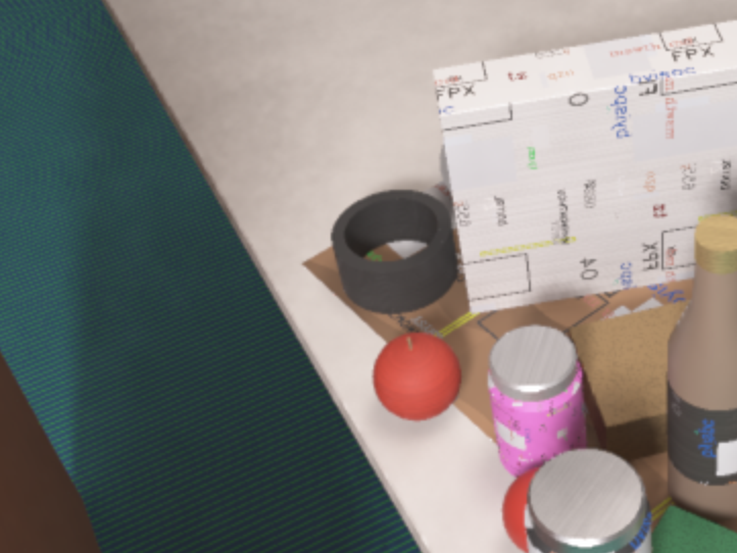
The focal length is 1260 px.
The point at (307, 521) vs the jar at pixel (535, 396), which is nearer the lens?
the jar at pixel (535, 396)
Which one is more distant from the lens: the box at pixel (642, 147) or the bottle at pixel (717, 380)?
the box
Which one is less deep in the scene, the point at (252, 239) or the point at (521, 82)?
the point at (521, 82)
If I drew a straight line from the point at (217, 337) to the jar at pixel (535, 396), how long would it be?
approximately 161.5 centimetres
